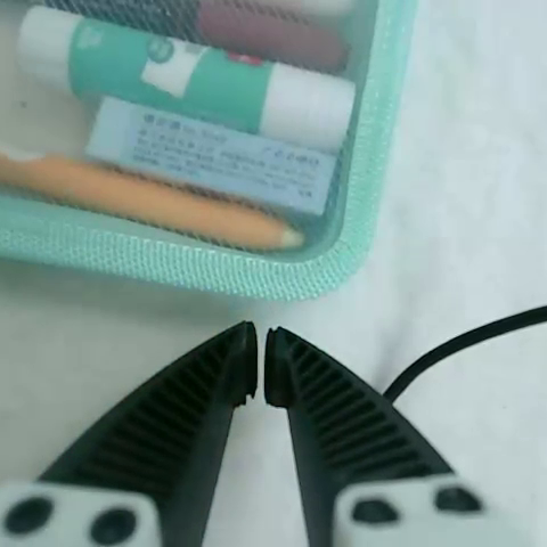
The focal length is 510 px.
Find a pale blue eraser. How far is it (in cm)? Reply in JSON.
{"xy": [209, 154], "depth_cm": 16.1}
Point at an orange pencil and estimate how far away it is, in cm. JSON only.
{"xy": [113, 199], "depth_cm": 15.4}
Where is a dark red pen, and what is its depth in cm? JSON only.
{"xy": [274, 34], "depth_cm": 17.2}
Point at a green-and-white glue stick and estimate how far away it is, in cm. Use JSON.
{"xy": [186, 78], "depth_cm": 15.6}
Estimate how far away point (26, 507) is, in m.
0.073
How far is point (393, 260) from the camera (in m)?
0.190
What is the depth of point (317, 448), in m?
0.093
